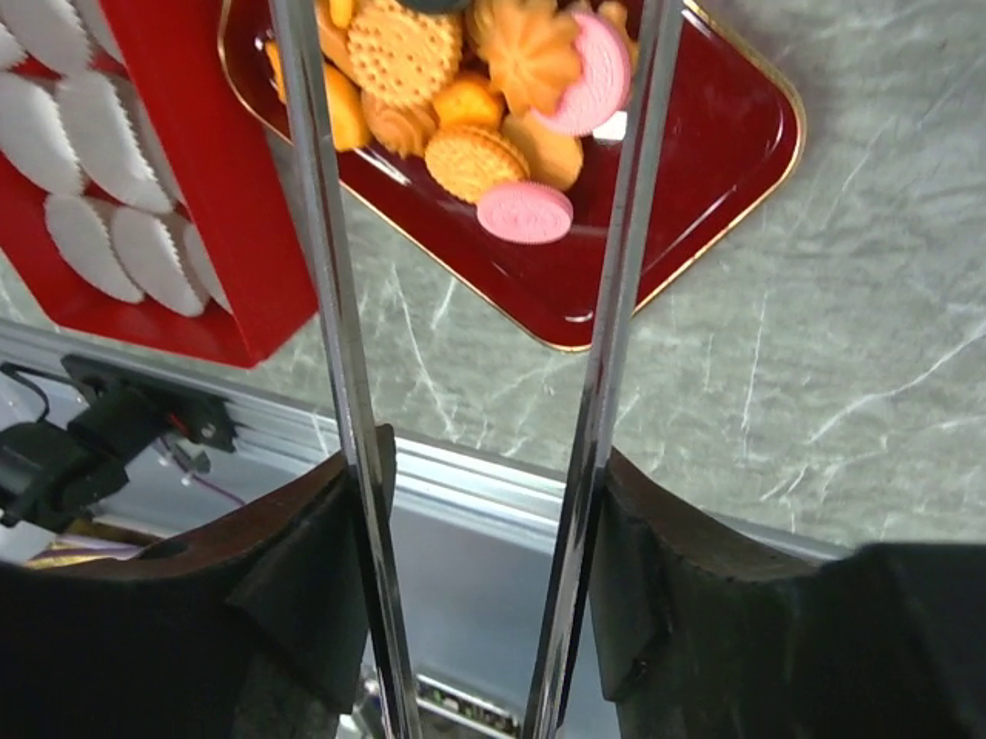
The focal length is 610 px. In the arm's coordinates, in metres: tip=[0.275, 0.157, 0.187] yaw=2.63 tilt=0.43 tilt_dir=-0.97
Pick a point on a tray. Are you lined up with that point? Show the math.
Tray: at (734, 142)
Going straight down, the gripper lands at: (645, 179)
Error right in the image ~ 0.034 m
Error up in the image ~ 0.023 m
Image right, in the arm's axes = (cos(yaw), sin(yaw)) = (cos(2.63), sin(2.63)) = (-0.872, 0.490)
Image up, in the arm's axes = (-sin(yaw), cos(yaw)) = (-0.490, -0.872)
Move = error right * image right + error up * image up = 0.034 * (-0.872, 0.490) + 0.023 * (-0.490, -0.872) = (-0.041, -0.003) m
Target = tip + move = (0.275, 0.157) + (-0.041, -0.003) = (0.234, 0.154) m
Distance to move = sqrt((-0.041)**2 + (-0.003)**2) = 0.041 m
Lined up (within 0.02 m)? 0.041 >= 0.02, so no
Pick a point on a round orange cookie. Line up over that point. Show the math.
Round orange cookie: at (552, 154)
Going straight down, the gripper lands at: (645, 179)
Error right in the image ~ -0.038 m
Error up in the image ~ 0.013 m
Image right, in the arm's axes = (cos(yaw), sin(yaw)) = (cos(2.63), sin(2.63)) = (-0.872, 0.490)
Image up, in the arm's axes = (-sin(yaw), cos(yaw)) = (-0.490, -0.872)
Move = error right * image right + error up * image up = -0.038 * (-0.872, 0.490) + 0.013 * (-0.490, -0.872) = (0.027, -0.030) m
Target = tip + move = (0.275, 0.157) + (0.027, -0.030) = (0.302, 0.127) m
Distance to move = sqrt(0.027**2 + (-0.030)**2) = 0.040 m
Lined up already (within 0.02 m)? 0.040 >= 0.02, so no
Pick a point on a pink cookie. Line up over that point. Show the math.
Pink cookie: at (518, 211)
Going straight down, the gripper lands at: (645, 179)
Error right in the image ~ -0.051 m
Error up in the image ~ -0.014 m
Image right, in the arm's axes = (cos(yaw), sin(yaw)) = (cos(2.63), sin(2.63)) = (-0.872, 0.490)
Image up, in the arm's axes = (-sin(yaw), cos(yaw)) = (-0.490, -0.872)
Move = error right * image right + error up * image up = -0.051 * (-0.872, 0.490) + (-0.014) * (-0.490, -0.872) = (0.051, -0.013) m
Target = tip + move = (0.275, 0.157) + (0.051, -0.013) = (0.326, 0.144) m
Distance to move = sqrt(0.051**2 + (-0.013)**2) = 0.053 m
Lined up already (within 0.02 m)? 0.053 >= 0.02, so no
